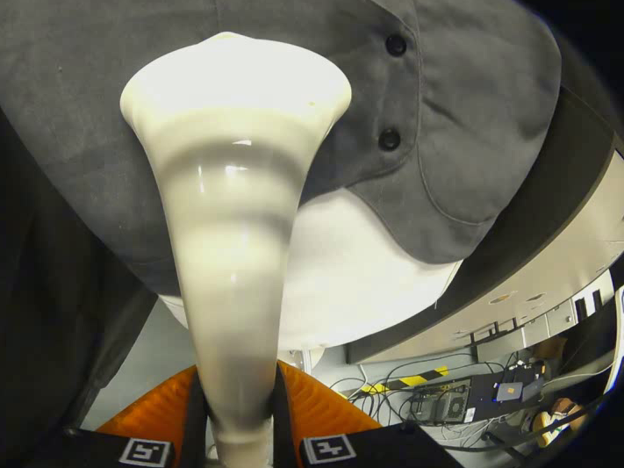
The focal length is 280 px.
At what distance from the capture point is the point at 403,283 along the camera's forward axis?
1.004 feet

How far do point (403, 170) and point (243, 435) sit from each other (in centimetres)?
21.7

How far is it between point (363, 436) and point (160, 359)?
1318 millimetres

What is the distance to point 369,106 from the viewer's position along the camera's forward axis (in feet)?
0.568

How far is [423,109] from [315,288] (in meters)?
0.218

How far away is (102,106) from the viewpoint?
130 millimetres

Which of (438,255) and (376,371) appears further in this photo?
(376,371)

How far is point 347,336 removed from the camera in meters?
0.377

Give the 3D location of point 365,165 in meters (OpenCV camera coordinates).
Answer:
(0.042, -0.057, 0.202)

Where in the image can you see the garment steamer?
(232,215)

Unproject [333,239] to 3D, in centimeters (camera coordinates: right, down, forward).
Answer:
(2.0, 0.5, 24.8)

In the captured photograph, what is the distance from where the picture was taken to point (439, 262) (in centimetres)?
27.7

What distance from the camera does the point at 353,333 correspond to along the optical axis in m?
0.373

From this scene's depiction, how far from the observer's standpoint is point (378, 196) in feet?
0.719

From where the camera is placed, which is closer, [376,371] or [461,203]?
[461,203]

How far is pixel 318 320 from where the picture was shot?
330mm

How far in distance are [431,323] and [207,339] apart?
1.603ft

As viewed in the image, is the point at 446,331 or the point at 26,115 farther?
the point at 446,331

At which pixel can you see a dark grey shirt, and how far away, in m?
(79, 101), 0.122 m
